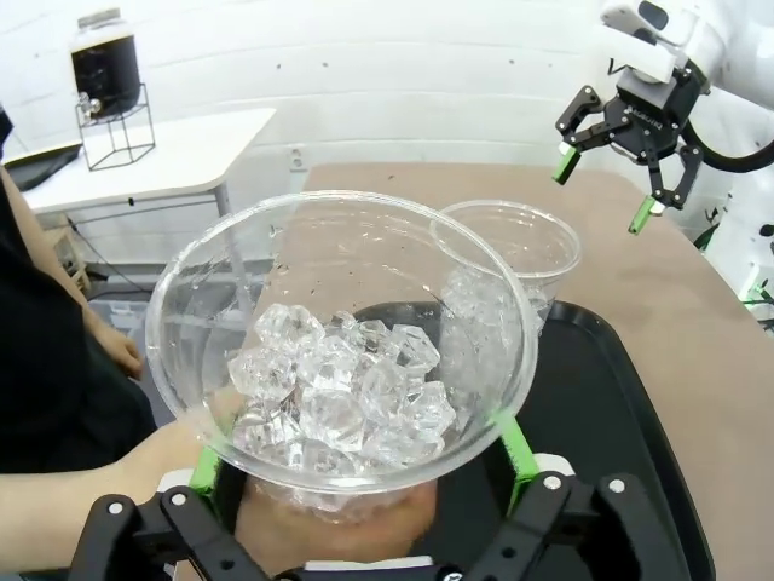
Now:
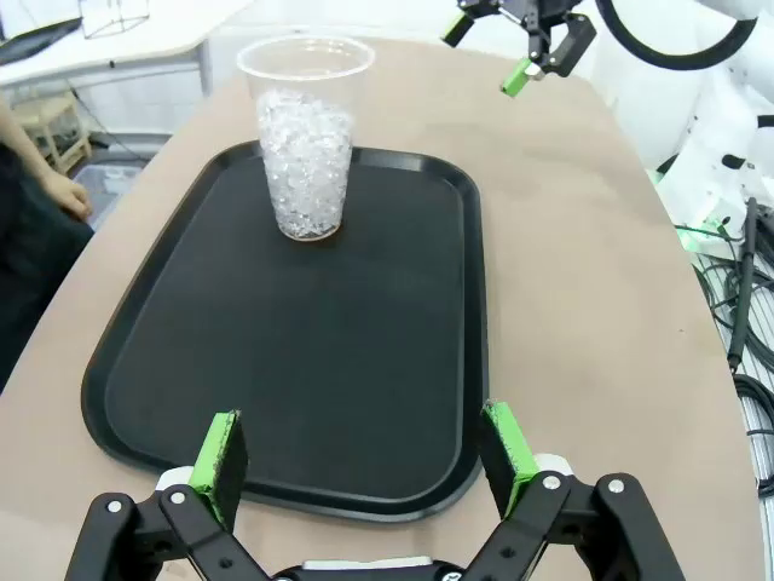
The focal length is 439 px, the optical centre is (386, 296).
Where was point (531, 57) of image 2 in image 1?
[655, 195]
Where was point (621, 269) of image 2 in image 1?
[738, 376]
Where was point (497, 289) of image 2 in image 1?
[667, 431]
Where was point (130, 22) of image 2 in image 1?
[135, 151]
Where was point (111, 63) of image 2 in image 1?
[130, 200]
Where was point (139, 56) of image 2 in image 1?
[164, 192]
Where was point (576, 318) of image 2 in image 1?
[728, 437]
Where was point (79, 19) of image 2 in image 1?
[76, 147]
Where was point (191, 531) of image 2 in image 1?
on the gripper
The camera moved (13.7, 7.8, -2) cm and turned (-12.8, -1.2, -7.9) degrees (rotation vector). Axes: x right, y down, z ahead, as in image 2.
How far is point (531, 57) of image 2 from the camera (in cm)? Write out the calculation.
In image 1: (655, 195)
Lens distortion: too large to triangulate
Depth by eye ≈ 32.0 cm
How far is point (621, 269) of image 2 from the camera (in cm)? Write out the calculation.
In image 1: (738, 376)
Lens distortion: too large to triangulate
Depth by eye ≈ 35.8 cm
